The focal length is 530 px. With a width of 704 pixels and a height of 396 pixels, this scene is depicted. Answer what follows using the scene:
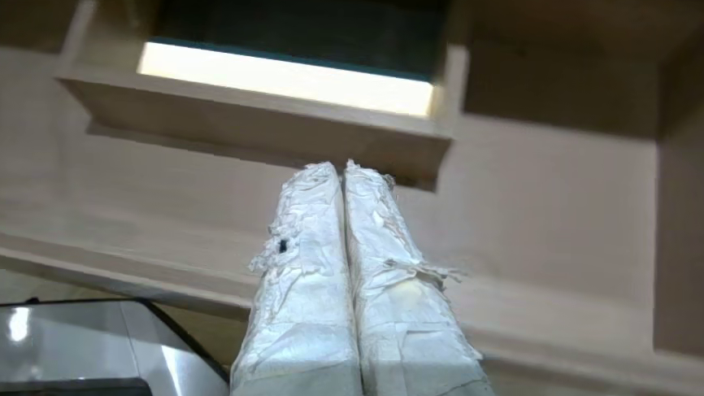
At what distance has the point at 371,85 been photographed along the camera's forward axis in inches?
28.12

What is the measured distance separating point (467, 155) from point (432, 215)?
0.284 feet

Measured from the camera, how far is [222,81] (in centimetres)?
71.0

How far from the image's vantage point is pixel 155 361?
56.3 centimetres

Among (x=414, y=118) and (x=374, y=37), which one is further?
(x=374, y=37)

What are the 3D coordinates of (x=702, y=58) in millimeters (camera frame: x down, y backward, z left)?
(-151, -611, -378)

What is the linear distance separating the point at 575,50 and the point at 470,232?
26.3 centimetres

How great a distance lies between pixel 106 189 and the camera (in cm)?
61.4

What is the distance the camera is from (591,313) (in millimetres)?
596

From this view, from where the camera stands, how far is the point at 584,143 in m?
0.656

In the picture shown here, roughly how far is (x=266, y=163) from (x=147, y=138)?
0.502ft

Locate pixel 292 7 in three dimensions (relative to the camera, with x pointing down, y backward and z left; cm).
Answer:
(-27.1, -74.9, 8.7)

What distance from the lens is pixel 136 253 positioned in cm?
59.4

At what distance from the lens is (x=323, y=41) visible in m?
0.735

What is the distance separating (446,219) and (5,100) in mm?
585

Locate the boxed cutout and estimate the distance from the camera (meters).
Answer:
(259, 122), 0.547 meters

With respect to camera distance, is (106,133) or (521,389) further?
(521,389)
